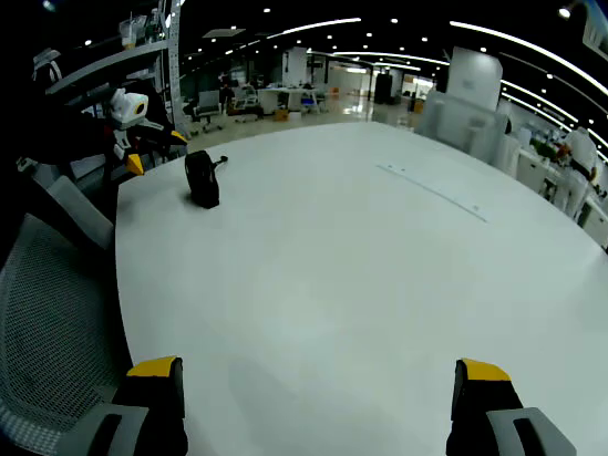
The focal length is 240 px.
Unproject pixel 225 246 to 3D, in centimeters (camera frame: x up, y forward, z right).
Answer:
(-2.3, 29.7, -10.4)

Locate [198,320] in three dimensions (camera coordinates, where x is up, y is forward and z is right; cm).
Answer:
(-9.2, 20.9, -10.9)

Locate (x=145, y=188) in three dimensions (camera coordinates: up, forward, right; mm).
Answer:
(101, 467, -381)

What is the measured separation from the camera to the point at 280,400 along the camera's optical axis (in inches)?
5.95

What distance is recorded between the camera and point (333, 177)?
1.510 ft

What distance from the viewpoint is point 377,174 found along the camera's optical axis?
485 mm

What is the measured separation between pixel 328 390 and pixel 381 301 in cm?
11.0

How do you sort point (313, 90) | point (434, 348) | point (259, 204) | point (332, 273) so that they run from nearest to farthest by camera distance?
point (434, 348)
point (332, 273)
point (259, 204)
point (313, 90)

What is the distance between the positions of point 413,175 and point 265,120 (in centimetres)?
423.3

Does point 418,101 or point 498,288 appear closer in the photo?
point 498,288

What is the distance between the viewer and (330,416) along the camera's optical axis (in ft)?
0.46

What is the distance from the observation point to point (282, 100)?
14.249 feet

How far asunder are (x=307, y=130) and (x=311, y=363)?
75.4 cm

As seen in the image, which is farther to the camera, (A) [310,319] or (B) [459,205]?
(B) [459,205]

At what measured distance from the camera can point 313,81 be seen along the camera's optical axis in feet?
16.70

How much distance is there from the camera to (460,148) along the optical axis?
917 mm

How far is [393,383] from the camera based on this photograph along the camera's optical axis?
15.9 centimetres

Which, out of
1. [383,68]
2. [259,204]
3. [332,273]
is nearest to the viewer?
[332,273]

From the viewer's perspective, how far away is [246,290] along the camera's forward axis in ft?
0.79

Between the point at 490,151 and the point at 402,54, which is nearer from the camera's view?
the point at 490,151

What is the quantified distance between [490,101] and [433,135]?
13.056 feet

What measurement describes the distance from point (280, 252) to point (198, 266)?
10.5cm

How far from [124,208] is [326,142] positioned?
556 millimetres
